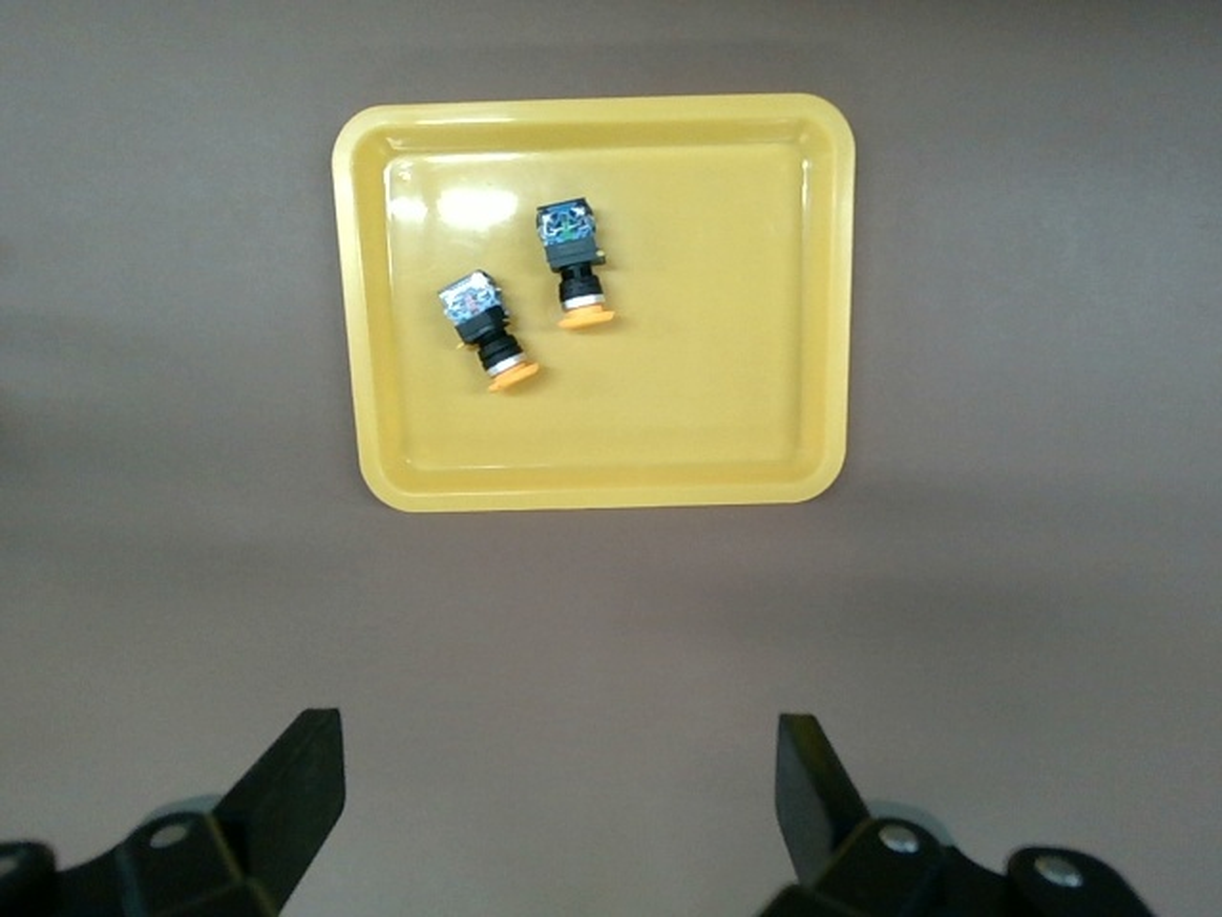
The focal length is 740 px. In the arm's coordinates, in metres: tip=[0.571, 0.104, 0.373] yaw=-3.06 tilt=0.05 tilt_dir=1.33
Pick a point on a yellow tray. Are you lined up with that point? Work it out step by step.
Yellow tray: pixel (711, 396)
Spot straight below the gripper: (603, 459)
Gap right in the picture ≈ 0.077 m
Gap up in the picture ≈ 0.044 m
Picture right, in the arm's axes = (cos(yaw), sin(yaw)) = (cos(-3.06), sin(-3.06)) = (-0.997, -0.082)
Picture up, in the arm's axes = (-sin(yaw), cos(yaw)) = (0.082, -0.997)
Move = gap right · picture right + gap up · picture up = 0.077 · (-0.997, -0.082) + 0.044 · (0.082, -0.997) = (-0.073, -0.050) m
Goal = tip + move = (0.571, 0.104) + (-0.073, -0.050) = (0.498, 0.054) m
Length of the move = √((-0.073)² + (-0.050)²) = 0.088 m
Lined up (within 0.02 m)? 0.088 ≥ 0.02, so no
